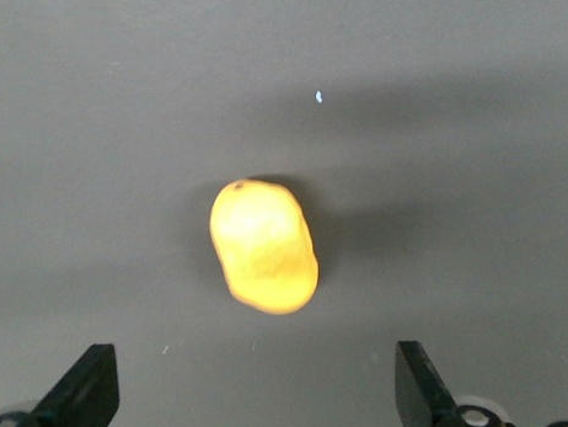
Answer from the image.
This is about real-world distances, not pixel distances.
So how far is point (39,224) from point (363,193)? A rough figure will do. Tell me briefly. My estimate is 22 cm.
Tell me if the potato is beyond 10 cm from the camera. Yep.
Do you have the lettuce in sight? Nope.
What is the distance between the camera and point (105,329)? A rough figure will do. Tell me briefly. Estimated at 35 cm.
